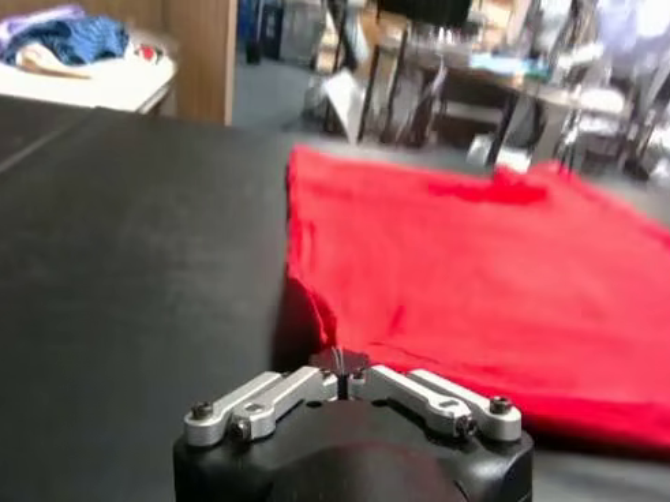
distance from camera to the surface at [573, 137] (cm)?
Its depth is about 195.4 cm.
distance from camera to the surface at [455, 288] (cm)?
Its depth is about 38.6 cm.
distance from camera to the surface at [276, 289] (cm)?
Its depth is about 34.0 cm.
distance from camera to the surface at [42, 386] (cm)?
Its depth is about 22.7 cm.
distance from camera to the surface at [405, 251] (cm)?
Its depth is about 42.3 cm.
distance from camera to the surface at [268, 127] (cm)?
Its depth is about 336.8 cm.
